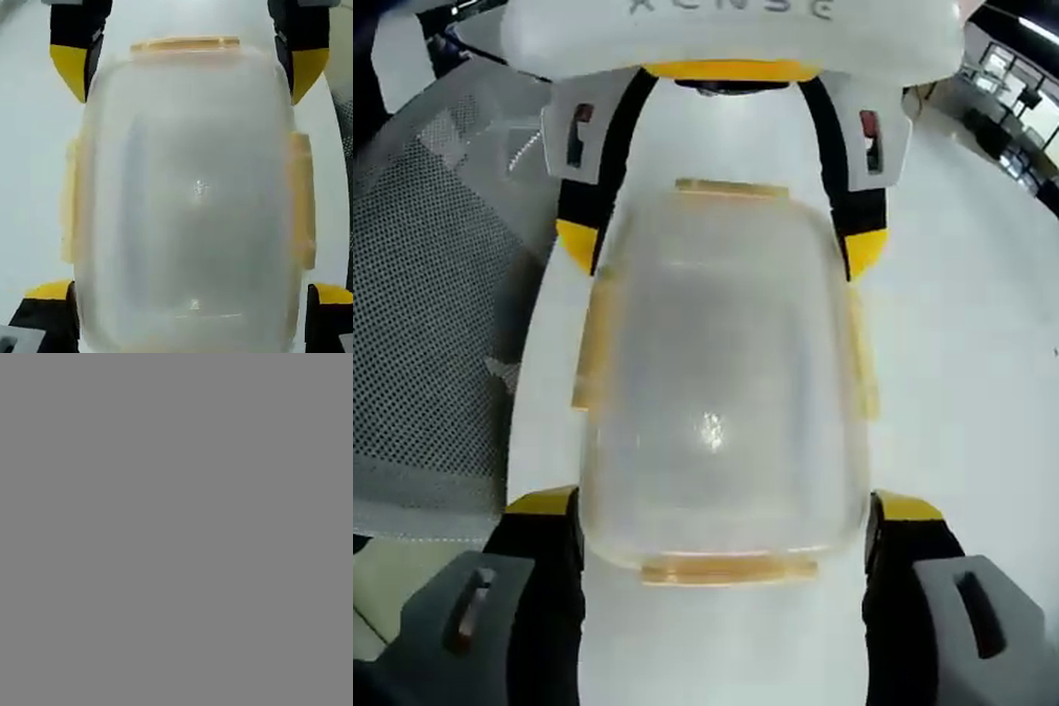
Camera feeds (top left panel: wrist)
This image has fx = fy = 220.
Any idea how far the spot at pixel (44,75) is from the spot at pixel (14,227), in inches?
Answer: 7.0 in
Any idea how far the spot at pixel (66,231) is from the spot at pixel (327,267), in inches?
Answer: 8.7 in
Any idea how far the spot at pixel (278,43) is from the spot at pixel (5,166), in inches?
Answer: 11.0 in
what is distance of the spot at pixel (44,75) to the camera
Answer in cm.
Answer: 21.8 cm, roughly.
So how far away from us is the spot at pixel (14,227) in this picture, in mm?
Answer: I'd say 185 mm.
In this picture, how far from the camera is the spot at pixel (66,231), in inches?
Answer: About 6.8 in.
